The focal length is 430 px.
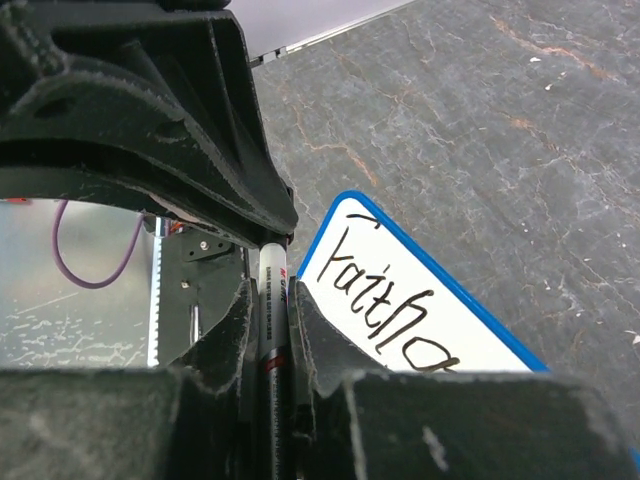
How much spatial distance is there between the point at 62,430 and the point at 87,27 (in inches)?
2.78

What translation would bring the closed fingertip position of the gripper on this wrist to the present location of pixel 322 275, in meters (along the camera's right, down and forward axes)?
(0.016, 0.011, 0.198)

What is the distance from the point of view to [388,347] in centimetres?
30.3

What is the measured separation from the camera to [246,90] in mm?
155

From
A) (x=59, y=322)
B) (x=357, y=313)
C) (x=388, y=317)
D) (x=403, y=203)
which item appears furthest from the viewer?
(x=59, y=322)

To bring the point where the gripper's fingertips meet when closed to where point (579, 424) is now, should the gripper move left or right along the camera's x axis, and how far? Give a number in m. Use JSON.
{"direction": "right", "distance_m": 0.034}

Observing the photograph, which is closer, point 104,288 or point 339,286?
point 339,286

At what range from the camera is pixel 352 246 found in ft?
1.052

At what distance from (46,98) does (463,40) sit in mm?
607

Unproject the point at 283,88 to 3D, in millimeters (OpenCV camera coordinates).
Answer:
(-55, -224, 636)

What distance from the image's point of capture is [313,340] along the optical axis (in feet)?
0.295

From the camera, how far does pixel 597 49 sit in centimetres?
51.1

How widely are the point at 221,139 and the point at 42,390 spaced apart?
11.6cm

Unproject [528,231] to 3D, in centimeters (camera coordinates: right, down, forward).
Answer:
(20.0, -0.8, 43.6)

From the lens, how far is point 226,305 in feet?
1.604

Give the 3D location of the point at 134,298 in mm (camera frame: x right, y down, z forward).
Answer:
(-236, 74, 529)

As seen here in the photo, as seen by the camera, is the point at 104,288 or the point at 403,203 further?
the point at 104,288

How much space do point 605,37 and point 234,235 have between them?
55.1cm

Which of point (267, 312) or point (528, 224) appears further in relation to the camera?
point (528, 224)

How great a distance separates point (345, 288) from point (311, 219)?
0.196m

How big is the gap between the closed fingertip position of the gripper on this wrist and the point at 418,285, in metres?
0.154

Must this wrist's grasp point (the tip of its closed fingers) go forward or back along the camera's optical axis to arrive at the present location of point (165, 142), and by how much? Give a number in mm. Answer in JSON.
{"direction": "back", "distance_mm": 44}

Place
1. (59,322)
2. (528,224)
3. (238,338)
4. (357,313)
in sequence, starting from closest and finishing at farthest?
(238,338) → (357,313) → (528,224) → (59,322)

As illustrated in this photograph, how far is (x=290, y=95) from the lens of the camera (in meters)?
0.625

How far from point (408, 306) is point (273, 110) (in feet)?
1.387

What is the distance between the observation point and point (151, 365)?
0.477m

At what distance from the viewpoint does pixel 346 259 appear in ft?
1.069
